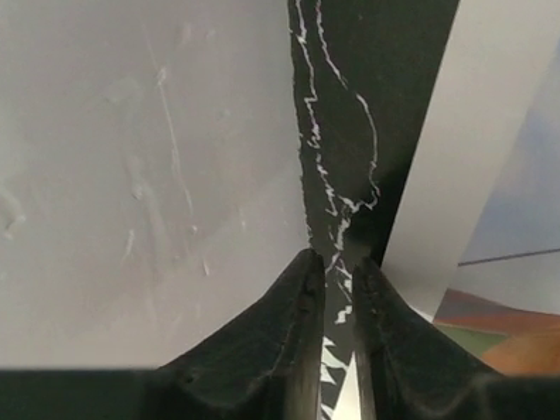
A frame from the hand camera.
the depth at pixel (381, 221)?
135 millimetres.
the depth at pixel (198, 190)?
138 millimetres.
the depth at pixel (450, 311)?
138 millimetres.
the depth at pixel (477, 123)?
103 millimetres.
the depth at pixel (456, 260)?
126 millimetres.
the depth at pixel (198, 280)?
151 millimetres.
